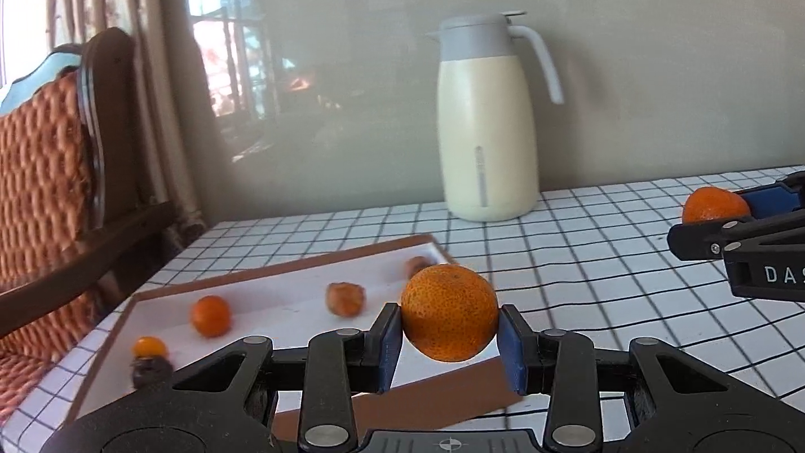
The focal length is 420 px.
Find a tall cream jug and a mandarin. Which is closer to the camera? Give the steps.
Tall cream jug: at (486, 129), depth ≈ 53.1 cm
Mandarin: at (449, 307), depth ≈ 14.1 cm
Depths: 14.1 < 53.1
Answer: mandarin
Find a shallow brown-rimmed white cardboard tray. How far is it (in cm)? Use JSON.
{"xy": [280, 302], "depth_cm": 40.3}
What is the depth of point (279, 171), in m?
0.71
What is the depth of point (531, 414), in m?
0.25
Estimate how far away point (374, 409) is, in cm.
22.6
